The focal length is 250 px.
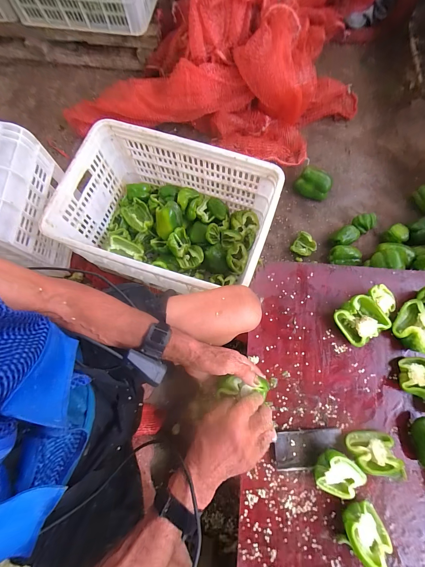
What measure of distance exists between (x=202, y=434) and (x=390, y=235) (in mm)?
893

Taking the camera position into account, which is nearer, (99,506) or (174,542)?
(174,542)

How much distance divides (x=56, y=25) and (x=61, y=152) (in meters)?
0.64

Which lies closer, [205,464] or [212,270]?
[205,464]

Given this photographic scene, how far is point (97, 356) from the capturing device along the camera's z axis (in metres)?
0.44

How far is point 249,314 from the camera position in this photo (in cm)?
44.0

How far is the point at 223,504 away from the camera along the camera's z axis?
713 mm

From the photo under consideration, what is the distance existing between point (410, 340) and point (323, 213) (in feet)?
1.98

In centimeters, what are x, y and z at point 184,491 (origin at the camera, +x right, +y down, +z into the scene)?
(-3.8, 28.3, 34.4)

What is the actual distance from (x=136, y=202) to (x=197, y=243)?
251 millimetres

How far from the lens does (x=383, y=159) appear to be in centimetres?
109.5

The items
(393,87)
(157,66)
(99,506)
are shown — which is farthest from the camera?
(157,66)

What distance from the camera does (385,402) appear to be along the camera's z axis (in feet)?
1.64

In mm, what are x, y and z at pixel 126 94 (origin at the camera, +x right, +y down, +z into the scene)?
(-391, -865, 1154)

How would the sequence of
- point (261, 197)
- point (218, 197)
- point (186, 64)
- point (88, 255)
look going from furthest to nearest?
1. point (186, 64)
2. point (218, 197)
3. point (261, 197)
4. point (88, 255)

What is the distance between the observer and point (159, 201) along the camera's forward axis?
86.4 centimetres

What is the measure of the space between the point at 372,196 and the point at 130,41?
5.330 ft

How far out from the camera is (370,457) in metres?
0.44

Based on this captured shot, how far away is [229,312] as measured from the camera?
1.444ft

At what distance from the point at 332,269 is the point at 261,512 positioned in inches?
19.52

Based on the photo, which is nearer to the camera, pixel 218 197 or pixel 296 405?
pixel 296 405

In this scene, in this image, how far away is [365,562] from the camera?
0.41 m

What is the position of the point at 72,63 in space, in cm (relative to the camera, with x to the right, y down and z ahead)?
(-71.8, -112.4, 129.2)
